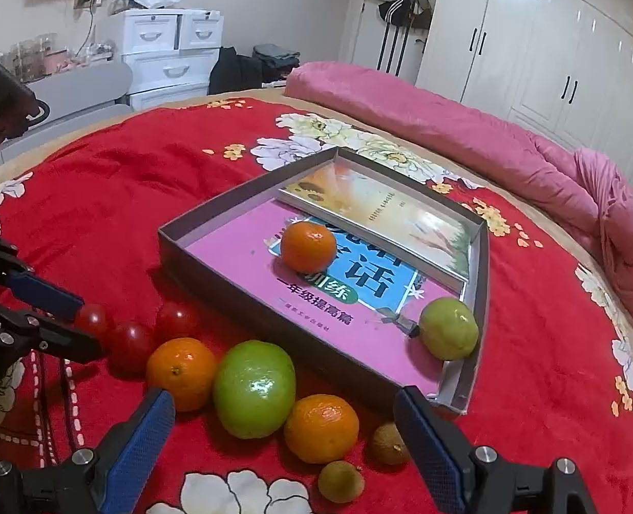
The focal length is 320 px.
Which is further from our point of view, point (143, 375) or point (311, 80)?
point (311, 80)

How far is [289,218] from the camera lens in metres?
0.296

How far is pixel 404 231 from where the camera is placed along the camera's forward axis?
31.3cm

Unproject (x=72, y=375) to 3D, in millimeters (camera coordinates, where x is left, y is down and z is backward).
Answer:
(144, 65, -135)

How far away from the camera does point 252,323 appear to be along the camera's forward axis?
18.2 cm

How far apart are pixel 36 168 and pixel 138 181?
0.148 metres

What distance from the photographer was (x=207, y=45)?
49.39 inches

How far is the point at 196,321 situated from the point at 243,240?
9.3cm

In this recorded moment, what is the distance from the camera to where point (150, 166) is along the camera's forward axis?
1.106 ft

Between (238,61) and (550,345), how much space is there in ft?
5.863

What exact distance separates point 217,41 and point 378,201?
4.985ft

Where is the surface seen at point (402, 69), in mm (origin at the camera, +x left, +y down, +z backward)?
(-931, -1992, -2791)

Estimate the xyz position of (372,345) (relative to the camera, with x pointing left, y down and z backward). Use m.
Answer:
(-0.037, 0.058, -0.199)

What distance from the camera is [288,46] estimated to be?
227.8cm

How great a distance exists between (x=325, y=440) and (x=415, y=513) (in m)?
0.067

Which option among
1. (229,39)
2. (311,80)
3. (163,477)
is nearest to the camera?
(163,477)

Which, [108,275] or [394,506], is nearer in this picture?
[394,506]

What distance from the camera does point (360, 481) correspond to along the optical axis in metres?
0.123

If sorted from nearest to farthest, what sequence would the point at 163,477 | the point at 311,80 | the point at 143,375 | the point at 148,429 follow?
1. the point at 148,429
2. the point at 163,477
3. the point at 143,375
4. the point at 311,80

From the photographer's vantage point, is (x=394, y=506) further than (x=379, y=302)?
No

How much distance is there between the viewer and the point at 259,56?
6.429 ft

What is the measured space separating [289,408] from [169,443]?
66 mm

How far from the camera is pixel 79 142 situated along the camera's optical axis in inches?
14.23
